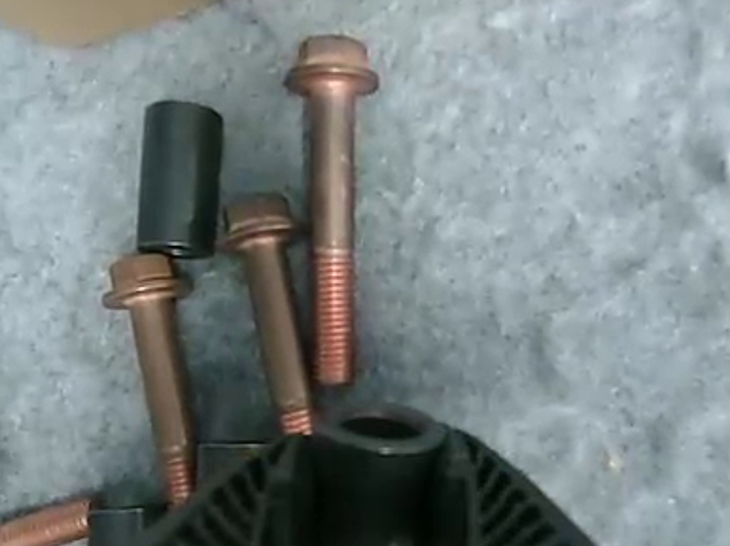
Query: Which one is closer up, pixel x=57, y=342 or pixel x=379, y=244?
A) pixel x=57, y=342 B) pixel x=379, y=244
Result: B) pixel x=379, y=244
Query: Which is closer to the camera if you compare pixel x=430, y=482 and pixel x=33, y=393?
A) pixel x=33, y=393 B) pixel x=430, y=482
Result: B) pixel x=430, y=482
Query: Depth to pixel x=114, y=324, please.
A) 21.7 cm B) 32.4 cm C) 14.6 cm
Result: A) 21.7 cm
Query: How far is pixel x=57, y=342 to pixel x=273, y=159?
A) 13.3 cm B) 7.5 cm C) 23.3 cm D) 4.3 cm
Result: B) 7.5 cm
